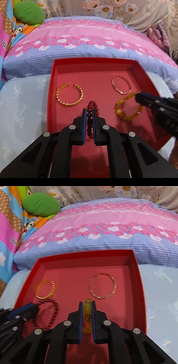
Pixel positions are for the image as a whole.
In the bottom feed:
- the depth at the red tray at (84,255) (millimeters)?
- 210 mm.
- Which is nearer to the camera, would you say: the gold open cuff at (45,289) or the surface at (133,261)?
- The surface at (133,261).
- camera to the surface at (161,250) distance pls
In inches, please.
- 7.7 in.
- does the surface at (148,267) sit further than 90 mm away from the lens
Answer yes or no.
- Yes.
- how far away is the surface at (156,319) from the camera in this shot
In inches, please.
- 4.9 in.
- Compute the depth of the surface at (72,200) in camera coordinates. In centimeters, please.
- 75.1 cm.
